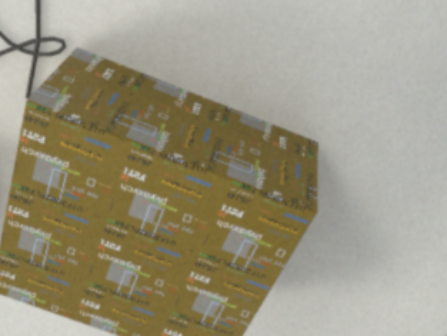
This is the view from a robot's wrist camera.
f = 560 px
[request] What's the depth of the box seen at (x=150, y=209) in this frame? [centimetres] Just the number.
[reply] 37.9
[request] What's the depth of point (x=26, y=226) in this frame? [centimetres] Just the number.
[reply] 40.5
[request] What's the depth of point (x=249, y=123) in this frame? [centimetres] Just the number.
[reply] 41.4
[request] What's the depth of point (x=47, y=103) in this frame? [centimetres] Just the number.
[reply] 35.0
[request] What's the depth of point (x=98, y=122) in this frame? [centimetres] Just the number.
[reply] 35.3
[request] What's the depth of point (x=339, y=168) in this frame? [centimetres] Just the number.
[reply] 44.0
